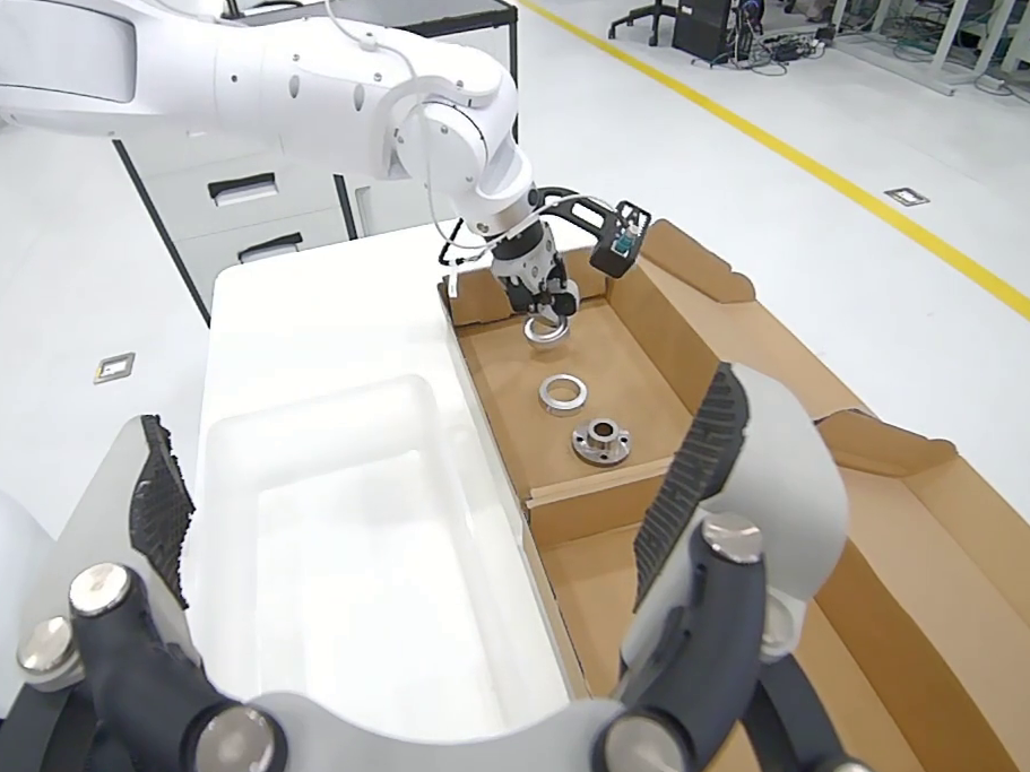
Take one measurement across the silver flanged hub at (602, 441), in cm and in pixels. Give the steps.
True span ≈ 5.6 cm
Opposite edges: (572, 441), (630, 441)
Span in pixels = 630 − 572 = 58 px
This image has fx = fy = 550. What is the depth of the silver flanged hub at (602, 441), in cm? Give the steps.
Depth = focal length × true span / span in pixels = 550 × 5.6 / 58 = 53.1 cm
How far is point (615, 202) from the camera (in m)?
2.156
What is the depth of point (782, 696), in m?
0.073
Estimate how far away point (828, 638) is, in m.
0.388
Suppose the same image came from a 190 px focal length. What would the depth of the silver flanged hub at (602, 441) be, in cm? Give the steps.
Depth = focal length × true span / span in pixels = 190 × 5.6 / 58 = 18.3 cm
